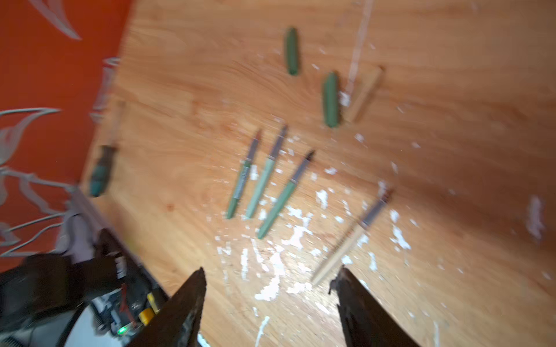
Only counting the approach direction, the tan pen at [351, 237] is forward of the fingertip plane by 9.0 centimeters.
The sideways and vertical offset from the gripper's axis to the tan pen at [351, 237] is 8.2 centimeters to the right and 6.2 centimeters down.
